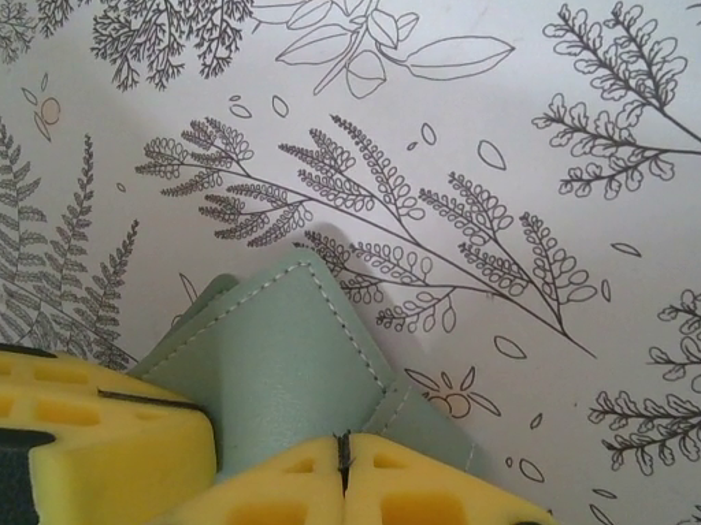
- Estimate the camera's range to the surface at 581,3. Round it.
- About 10 cm.
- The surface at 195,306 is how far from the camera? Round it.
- About 12 cm.
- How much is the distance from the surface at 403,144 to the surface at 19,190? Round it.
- About 11 cm.
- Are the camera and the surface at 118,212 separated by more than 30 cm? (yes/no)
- No.
